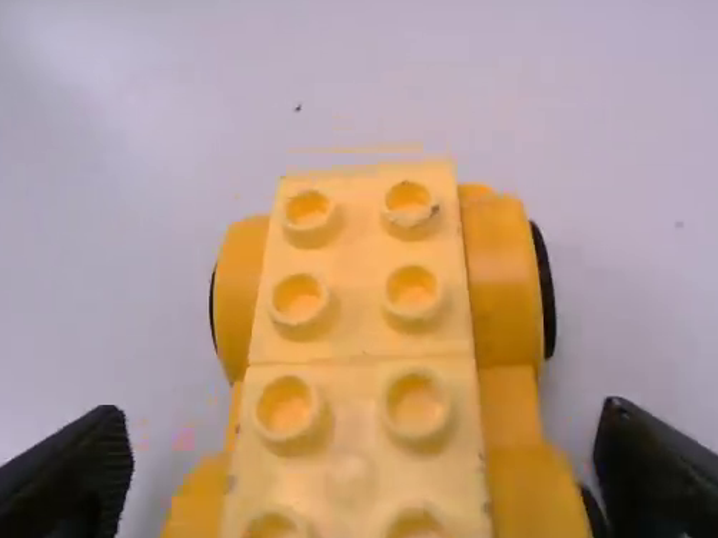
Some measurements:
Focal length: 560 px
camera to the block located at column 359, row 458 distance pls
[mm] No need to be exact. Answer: 63
